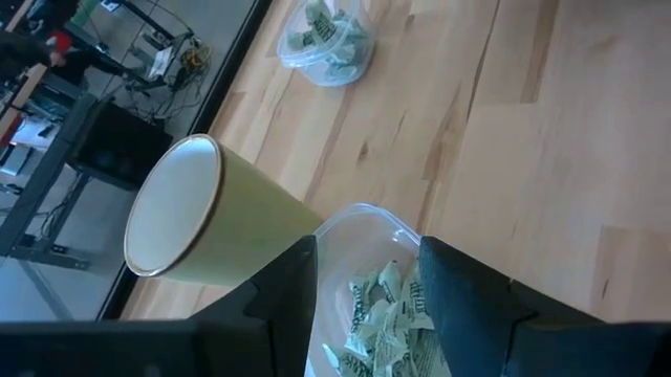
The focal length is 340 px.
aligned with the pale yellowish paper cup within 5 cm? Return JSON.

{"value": false}

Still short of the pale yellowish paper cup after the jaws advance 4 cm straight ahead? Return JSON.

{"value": true}

